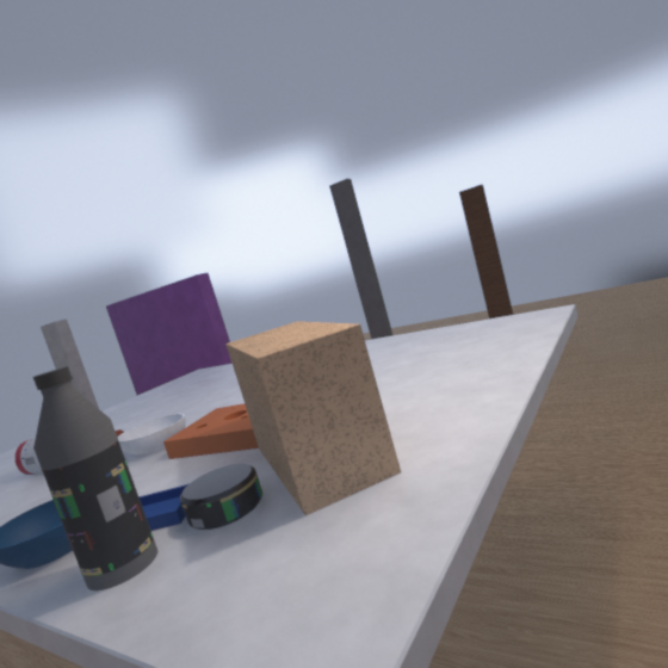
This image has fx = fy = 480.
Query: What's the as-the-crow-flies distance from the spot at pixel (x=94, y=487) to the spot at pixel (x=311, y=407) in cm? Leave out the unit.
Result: 20.7
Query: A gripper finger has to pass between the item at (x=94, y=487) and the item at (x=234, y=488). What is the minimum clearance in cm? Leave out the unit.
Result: 3.6
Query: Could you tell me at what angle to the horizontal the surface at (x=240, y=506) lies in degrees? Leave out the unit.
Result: 89
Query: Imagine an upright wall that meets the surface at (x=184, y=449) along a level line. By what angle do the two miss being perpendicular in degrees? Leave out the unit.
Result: 90
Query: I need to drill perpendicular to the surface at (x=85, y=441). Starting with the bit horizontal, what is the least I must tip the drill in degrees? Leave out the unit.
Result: 1
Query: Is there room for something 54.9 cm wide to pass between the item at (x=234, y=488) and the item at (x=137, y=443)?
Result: No.
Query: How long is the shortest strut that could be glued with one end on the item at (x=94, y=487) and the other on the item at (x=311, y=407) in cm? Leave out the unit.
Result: 14.2
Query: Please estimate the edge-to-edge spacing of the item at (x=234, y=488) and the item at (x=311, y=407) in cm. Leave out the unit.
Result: 2.5
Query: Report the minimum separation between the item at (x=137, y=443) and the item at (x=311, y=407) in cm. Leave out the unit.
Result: 21.3
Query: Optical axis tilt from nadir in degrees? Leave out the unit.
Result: 82
